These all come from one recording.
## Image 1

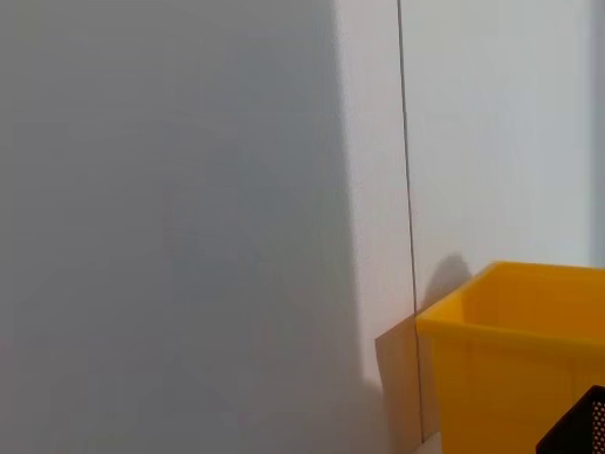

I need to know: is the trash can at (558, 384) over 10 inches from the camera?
Yes
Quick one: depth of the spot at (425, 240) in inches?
Roughly 20.7 inches
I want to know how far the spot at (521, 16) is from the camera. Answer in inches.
Roughly 24.4 inches
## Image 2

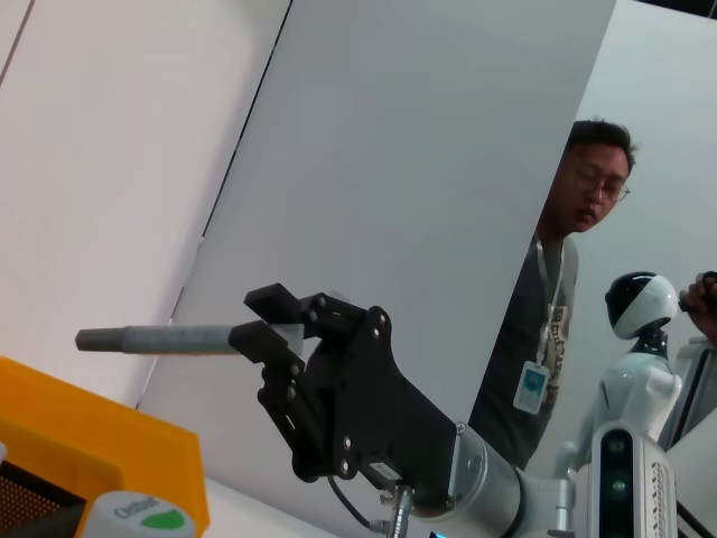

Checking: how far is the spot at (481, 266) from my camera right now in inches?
Roughly 33.9 inches
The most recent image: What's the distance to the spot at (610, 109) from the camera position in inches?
Roughly 112.6 inches
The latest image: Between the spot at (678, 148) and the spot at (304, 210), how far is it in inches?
Roughly 91.5 inches
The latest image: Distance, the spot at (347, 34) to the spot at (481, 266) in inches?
Roughly 14.2 inches
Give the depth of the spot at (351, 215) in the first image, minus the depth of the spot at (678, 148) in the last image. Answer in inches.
-89.9 inches
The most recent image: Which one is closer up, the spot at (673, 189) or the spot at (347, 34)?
The spot at (347, 34)
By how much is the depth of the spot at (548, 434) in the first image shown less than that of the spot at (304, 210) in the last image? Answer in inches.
22.6 inches
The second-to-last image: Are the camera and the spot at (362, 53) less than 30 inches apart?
Yes
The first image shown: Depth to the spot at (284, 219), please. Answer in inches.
Roughly 16.0 inches
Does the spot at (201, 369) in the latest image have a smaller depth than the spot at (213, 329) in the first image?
No
